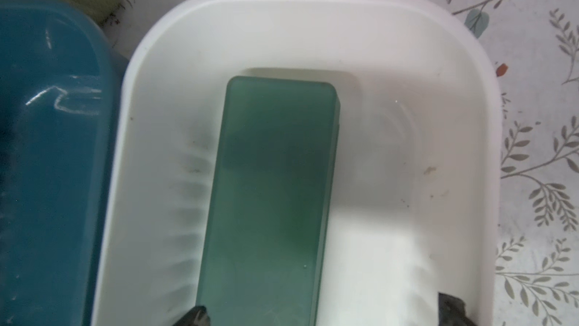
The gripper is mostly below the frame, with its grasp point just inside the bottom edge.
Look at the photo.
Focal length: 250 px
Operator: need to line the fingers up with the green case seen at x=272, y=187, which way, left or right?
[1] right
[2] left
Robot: 2
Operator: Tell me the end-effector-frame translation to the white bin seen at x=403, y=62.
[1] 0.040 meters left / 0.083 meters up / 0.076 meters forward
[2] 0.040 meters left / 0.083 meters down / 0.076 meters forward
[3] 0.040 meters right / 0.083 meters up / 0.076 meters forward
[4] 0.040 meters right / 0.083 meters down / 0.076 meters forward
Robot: 3
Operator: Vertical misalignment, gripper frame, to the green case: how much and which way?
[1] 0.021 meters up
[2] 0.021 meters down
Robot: 1
